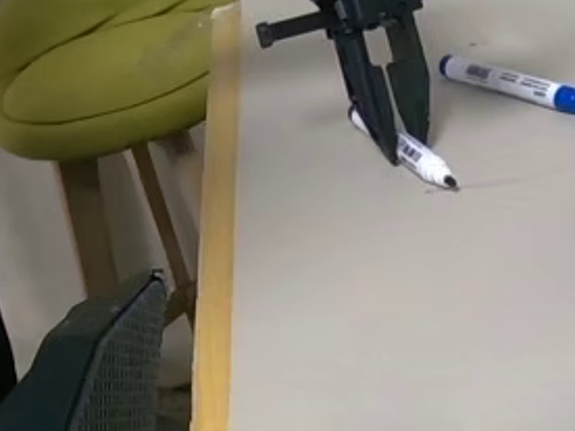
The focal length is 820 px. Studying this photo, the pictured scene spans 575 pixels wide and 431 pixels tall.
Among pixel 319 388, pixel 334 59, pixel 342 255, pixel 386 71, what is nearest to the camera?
pixel 319 388

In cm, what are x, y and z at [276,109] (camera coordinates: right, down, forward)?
(-0.7, -7.0, 54.9)

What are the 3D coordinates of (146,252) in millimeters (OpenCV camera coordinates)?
(-214, 59, 1276)

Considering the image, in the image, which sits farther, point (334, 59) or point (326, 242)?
point (334, 59)

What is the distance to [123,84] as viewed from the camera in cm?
92.5

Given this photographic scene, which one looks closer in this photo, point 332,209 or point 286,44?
point 332,209

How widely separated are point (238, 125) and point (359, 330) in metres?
0.24

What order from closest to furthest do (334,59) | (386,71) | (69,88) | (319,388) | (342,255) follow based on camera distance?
1. (319,388)
2. (342,255)
3. (386,71)
4. (334,59)
5. (69,88)

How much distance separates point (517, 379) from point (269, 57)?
1.357 feet

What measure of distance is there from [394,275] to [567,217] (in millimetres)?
82

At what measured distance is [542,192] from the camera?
0.38m

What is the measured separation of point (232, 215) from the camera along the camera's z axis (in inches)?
17.12

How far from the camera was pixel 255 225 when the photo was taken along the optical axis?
42.0cm

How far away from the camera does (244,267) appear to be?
1.271 ft

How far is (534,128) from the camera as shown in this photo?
43.7cm

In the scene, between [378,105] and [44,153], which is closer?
[378,105]

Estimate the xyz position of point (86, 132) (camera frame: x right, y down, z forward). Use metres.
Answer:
(-0.222, -0.092, 0.930)

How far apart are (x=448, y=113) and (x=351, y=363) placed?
21.8 centimetres

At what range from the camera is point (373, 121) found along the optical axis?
43.3 centimetres

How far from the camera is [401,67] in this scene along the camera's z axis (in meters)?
0.43

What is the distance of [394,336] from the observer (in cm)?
31.5

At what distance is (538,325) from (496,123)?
0.593 feet

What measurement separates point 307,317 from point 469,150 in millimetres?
149
